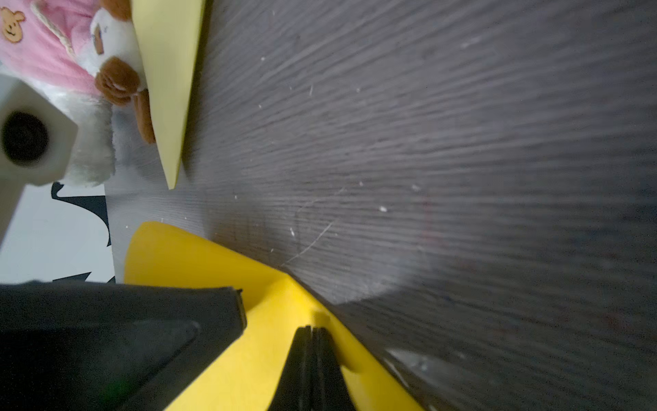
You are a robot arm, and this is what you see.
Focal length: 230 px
The horizontal and vertical correction to target the plush is 27.7 centimetres to the left and 12.3 centimetres up.
Distance from the claw tips to the yellow sheet seen at (167, 22) is estimated at 19.7 centimetres.
The depth of the plush is 25.4 centimetres.
